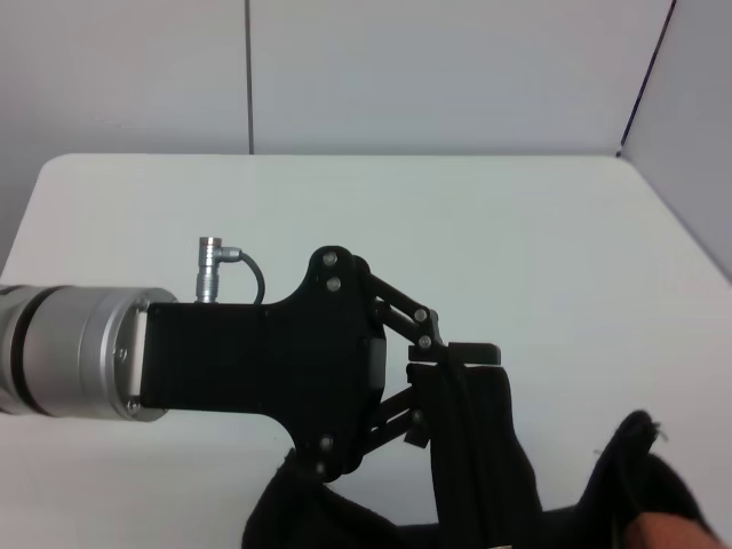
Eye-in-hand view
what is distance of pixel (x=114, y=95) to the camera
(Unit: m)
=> 0.651 m
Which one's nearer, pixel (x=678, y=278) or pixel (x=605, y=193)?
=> pixel (x=678, y=278)
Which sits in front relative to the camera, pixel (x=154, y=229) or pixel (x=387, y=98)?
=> pixel (x=154, y=229)
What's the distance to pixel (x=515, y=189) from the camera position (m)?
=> 0.679 m
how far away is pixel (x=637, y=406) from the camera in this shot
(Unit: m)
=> 0.479 m
